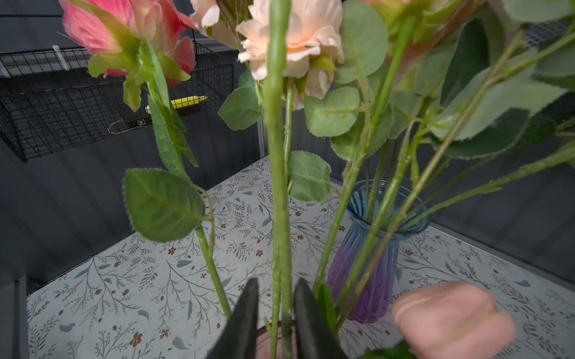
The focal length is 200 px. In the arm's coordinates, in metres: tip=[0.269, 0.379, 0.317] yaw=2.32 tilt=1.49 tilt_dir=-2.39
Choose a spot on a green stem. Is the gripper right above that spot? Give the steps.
Green stem: at (476, 101)
Going straight down, the gripper lands at: (274, 294)
Error right in the picture ≈ 0.101 m
Error up in the picture ≈ 0.047 m
Picture right, in the arm's axes = (cos(yaw), sin(yaw)) = (cos(2.32), sin(2.32)) = (-0.681, 0.732)
Picture up, in the arm's axes = (-sin(yaw), cos(yaw)) = (-0.732, -0.681)
Move = error right × picture right + error up × picture up = 0.101 × (-0.681, 0.732) + 0.047 × (-0.732, -0.681) = (-0.103, 0.042) m
New position = tip + move = (0.269, 0.379) + (-0.103, 0.042) = (0.166, 0.421) m
Distance to move = √((-0.103)² + 0.042²) = 0.111 m
Lined up (within 0.02 m)? 0.111 ≥ 0.02, so no
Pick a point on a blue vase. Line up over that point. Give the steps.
Blue vase: at (370, 308)
Going straight down, the gripper lands at: (274, 294)
Error right in the picture ≈ 0.147 m
Error up in the picture ≈ 0.114 m (measured parallel to the ground, though from here the point appears below the landing spot)
Picture right, in the arm's axes = (cos(yaw), sin(yaw)) = (cos(2.32), sin(2.32)) = (-0.681, 0.732)
Picture up, in the arm's axes = (-sin(yaw), cos(yaw)) = (-0.732, -0.681)
Move = error right × picture right + error up × picture up = 0.147 × (-0.681, 0.732) + 0.114 × (-0.732, -0.681) = (-0.184, 0.030) m
New position = tip + move = (0.269, 0.379) + (-0.184, 0.030) = (0.085, 0.409) m
Distance to move = √((-0.184)² + 0.030²) = 0.186 m
Lined up to begin with (within 0.02 m)? 0.186 ≥ 0.02, so no
